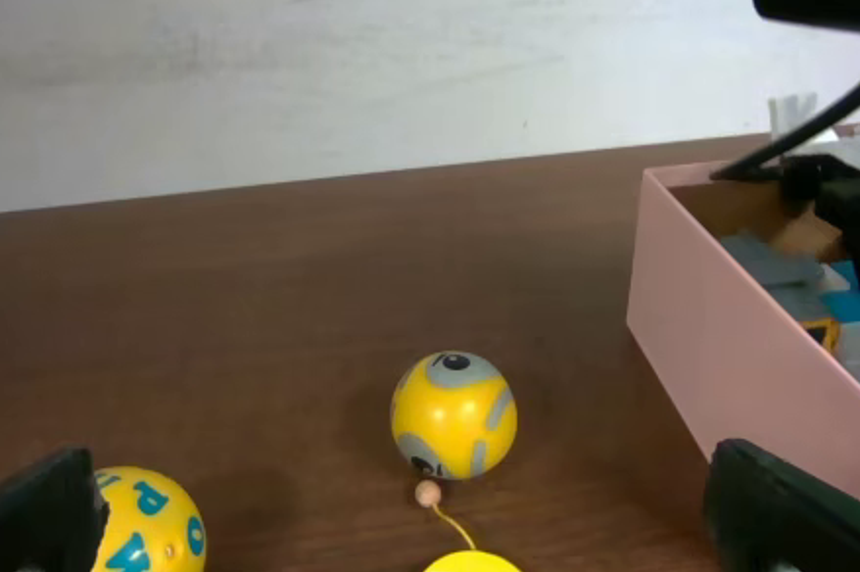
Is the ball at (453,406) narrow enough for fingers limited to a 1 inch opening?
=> no
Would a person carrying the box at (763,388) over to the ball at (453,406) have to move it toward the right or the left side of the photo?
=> left
